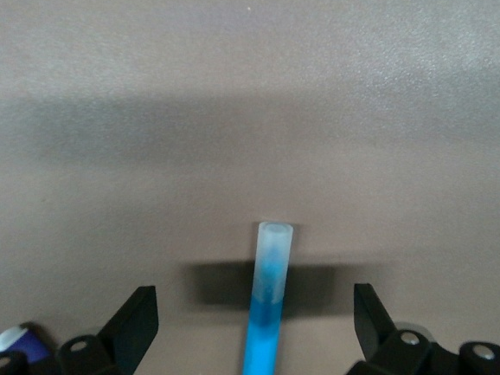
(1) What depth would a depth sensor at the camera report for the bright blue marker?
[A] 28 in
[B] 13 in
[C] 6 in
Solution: C
